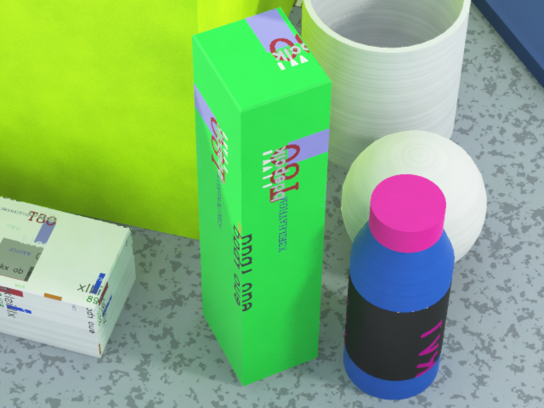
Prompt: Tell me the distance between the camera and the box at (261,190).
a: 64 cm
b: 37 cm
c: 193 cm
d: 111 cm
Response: a

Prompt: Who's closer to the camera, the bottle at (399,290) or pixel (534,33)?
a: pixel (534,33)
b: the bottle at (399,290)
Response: b

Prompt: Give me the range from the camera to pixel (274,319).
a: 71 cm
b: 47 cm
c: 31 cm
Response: a

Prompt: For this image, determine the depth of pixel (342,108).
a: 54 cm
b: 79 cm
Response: b

